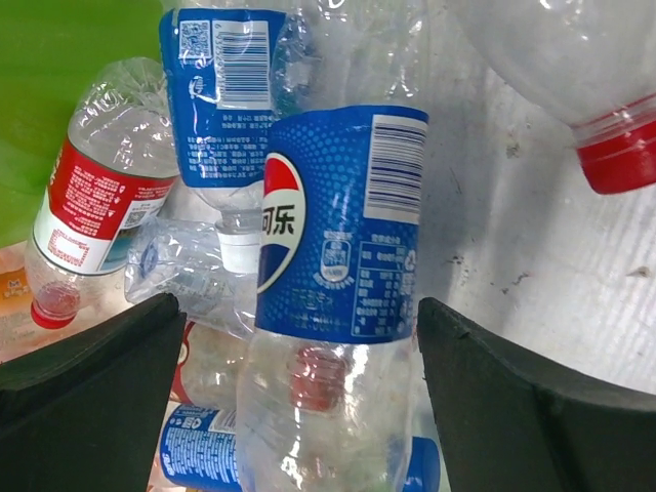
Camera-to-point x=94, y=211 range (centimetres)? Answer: Roughly 23.6 centimeters from the viewpoint.
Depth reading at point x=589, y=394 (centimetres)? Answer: About 6.9 centimeters from the camera.
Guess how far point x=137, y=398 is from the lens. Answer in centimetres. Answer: About 11.0 centimeters.
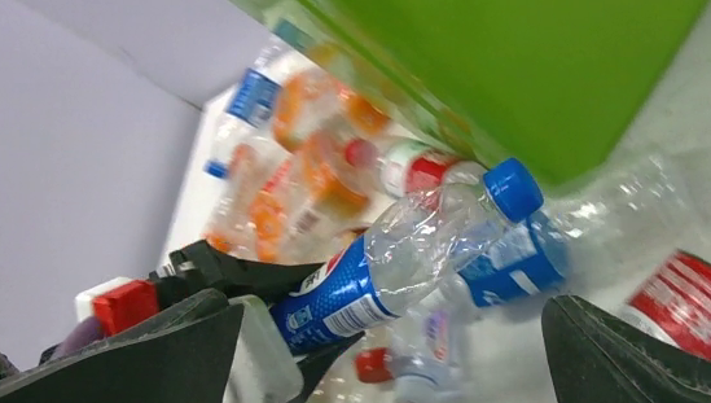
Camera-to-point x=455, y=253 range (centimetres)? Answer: Roughly 25.4 centimeters from the viewpoint.
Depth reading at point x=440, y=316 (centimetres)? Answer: About 45.1 centimeters from the camera.
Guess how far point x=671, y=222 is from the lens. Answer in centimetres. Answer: About 37.9 centimeters.
